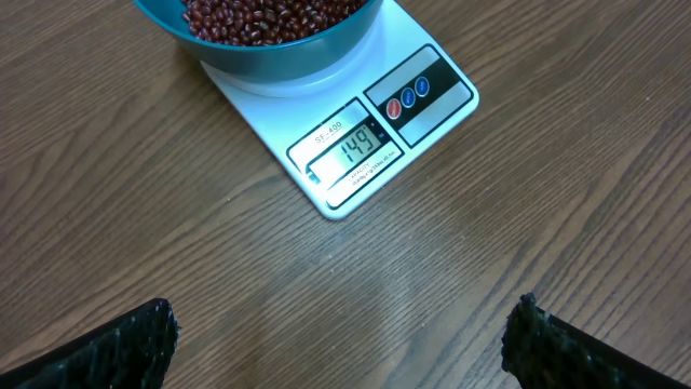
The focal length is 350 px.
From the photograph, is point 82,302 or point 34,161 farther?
point 34,161

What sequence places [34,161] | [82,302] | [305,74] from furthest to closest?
[34,161] → [82,302] → [305,74]

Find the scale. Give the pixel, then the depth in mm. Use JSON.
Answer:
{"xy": [433, 119], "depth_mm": 262}

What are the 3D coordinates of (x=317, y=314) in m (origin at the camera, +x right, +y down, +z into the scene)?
(-0.020, 0.083, 0.244)

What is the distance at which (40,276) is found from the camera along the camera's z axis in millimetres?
250

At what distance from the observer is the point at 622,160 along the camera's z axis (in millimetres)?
271

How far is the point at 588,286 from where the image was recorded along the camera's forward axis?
9.80 inches

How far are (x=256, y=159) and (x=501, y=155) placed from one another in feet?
0.624

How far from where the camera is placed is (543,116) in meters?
0.280

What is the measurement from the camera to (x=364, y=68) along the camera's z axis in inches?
10.36

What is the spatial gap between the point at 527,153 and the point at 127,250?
0.310m

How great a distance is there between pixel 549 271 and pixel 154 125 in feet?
1.049

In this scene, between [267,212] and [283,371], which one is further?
[267,212]

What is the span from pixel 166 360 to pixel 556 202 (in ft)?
0.888

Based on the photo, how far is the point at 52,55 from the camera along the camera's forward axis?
0.961 ft

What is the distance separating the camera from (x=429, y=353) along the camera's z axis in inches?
9.38

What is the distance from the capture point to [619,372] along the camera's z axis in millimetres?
61

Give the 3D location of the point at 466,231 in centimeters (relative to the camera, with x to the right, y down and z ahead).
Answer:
(8.8, 2.6, 25.8)
